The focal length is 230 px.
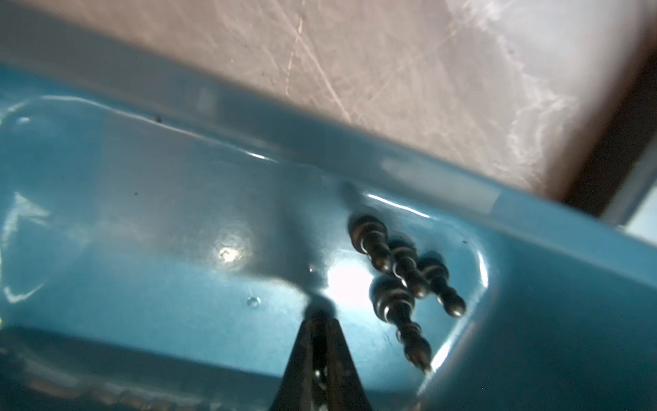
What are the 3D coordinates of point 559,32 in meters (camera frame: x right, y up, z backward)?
(0.089, 0.059, -0.086)

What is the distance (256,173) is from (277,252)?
0.111ft

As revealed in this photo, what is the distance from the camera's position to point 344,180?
0.093 m

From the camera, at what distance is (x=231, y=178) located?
0.090 meters

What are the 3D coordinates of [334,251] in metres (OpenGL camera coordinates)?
(0.006, -0.021, -0.103)

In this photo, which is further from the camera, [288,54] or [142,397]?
[142,397]

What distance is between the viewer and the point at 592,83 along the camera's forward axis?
9.2cm

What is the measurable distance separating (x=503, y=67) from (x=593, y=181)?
58 millimetres

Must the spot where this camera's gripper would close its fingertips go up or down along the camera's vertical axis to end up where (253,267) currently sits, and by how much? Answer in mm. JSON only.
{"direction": "up", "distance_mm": 23}

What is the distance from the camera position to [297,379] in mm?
64

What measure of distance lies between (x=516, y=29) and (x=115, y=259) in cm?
18.1

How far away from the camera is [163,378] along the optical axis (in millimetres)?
119

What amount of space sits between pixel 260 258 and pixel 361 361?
0.261 feet

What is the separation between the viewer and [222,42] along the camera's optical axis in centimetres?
8.0

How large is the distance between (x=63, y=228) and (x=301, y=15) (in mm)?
121

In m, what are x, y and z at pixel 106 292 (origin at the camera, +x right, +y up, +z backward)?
(-0.096, -0.038, -0.103)

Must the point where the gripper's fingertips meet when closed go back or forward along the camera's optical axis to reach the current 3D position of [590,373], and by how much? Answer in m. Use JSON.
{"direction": "back", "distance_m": 0.018}

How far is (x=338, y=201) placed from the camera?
95mm

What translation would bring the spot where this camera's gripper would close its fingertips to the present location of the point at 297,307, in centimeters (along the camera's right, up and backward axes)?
(-1.0, 0.3, -1.8)

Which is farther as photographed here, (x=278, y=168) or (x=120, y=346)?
(x=120, y=346)

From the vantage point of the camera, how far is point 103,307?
0.346ft

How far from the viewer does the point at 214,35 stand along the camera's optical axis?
0.261ft

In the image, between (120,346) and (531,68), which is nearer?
(531,68)

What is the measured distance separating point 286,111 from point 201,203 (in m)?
0.049

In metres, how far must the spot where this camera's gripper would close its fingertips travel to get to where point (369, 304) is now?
0.032
